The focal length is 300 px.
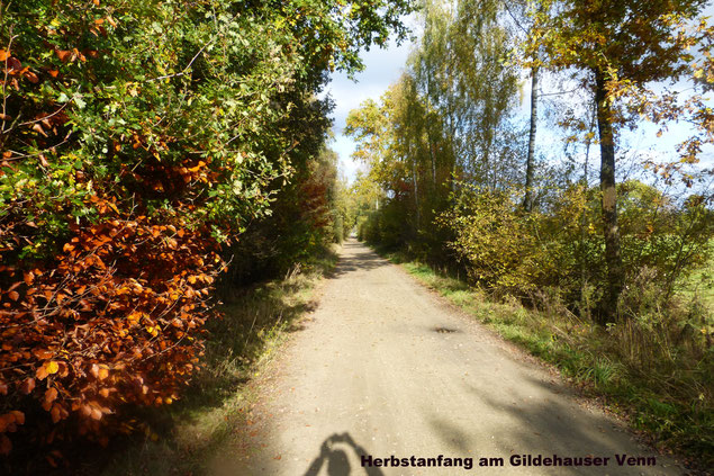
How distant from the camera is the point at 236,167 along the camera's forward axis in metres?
3.46

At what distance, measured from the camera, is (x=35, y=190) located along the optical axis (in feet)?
6.24

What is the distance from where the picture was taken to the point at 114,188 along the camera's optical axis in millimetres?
2566

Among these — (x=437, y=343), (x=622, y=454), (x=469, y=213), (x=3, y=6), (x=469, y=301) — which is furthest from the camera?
(x=469, y=213)

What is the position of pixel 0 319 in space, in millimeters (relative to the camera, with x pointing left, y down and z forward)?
(2270, 516, 1889)

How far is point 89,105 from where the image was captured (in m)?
2.45

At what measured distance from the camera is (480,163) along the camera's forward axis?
12102 millimetres

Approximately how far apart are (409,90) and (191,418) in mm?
17748

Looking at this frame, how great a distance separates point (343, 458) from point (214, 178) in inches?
133

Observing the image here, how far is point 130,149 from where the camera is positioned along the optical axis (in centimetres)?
260

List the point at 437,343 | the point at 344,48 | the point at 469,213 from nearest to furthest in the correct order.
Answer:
the point at 437,343 < the point at 344,48 < the point at 469,213

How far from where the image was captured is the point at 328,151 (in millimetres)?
24281

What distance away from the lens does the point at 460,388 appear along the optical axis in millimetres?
4559

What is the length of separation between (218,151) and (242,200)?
88cm

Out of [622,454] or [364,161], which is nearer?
[622,454]

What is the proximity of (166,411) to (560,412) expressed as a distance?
5.14 m

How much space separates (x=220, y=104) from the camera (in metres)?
3.41

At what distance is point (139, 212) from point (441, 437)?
13.6 ft

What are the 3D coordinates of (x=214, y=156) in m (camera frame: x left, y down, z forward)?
(1.47, -0.83, 3.05)

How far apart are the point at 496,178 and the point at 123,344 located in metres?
12.2

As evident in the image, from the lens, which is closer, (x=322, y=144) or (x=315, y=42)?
(x=315, y=42)

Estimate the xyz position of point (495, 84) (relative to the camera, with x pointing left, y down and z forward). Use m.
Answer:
(-6.12, -6.77, 13.13)

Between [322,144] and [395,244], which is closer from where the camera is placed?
[322,144]
